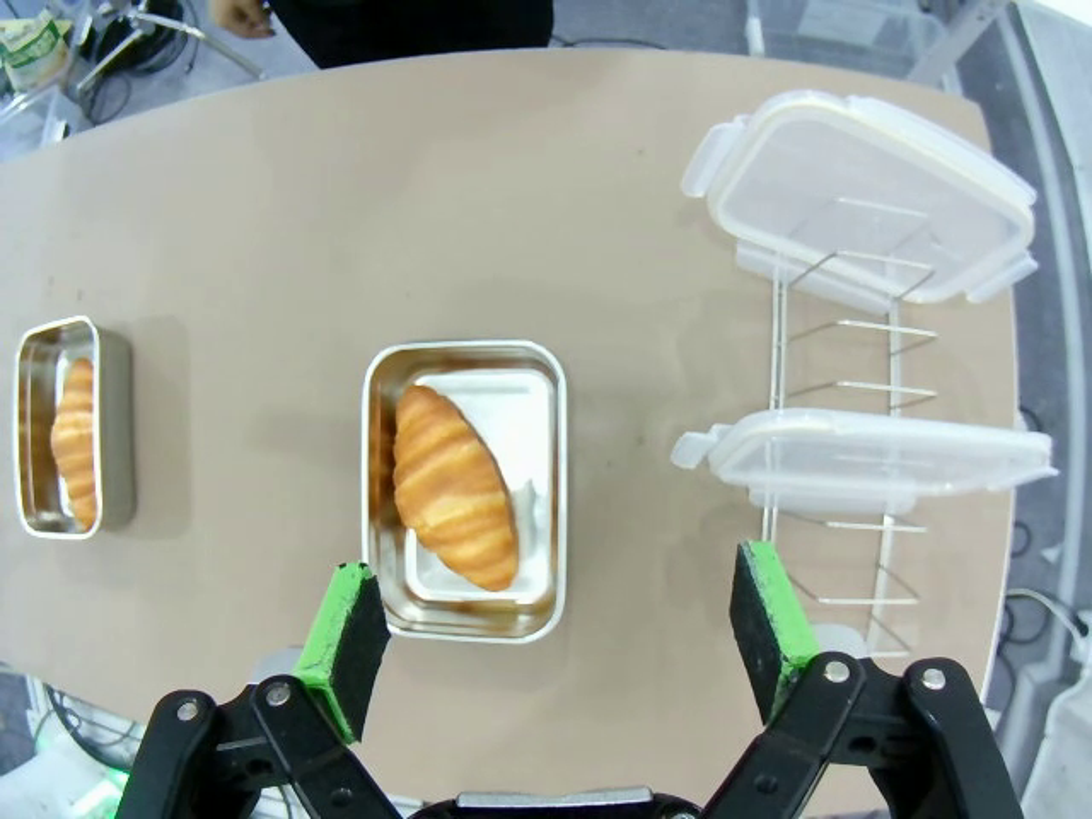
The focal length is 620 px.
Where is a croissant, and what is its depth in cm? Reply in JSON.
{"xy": [456, 487], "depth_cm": 38.2}
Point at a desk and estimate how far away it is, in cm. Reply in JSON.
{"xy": [258, 205], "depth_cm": 44.9}
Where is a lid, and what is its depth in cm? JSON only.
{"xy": [862, 171], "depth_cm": 28.3}
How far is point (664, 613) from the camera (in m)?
0.413
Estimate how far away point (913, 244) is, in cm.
32.8
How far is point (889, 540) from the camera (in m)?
0.397
